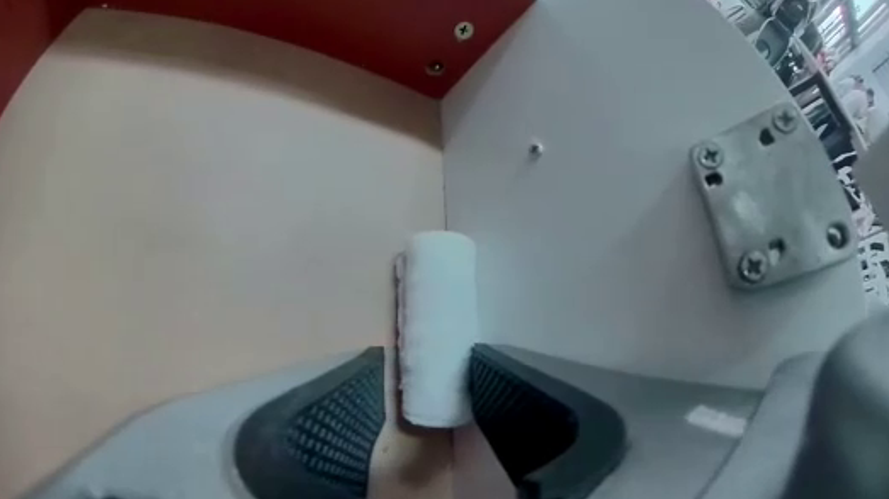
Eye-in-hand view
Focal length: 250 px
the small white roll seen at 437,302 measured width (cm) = 3.5
